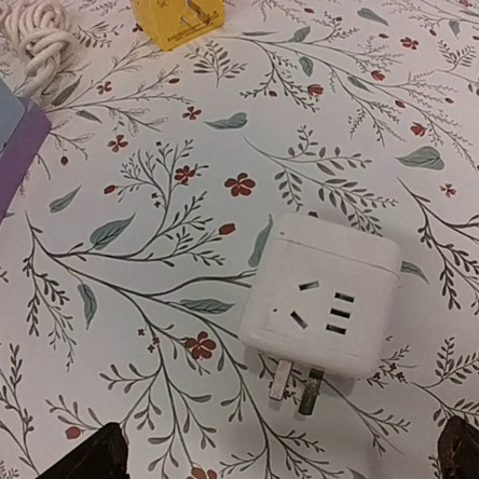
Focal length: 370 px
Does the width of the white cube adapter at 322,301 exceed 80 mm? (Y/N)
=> N
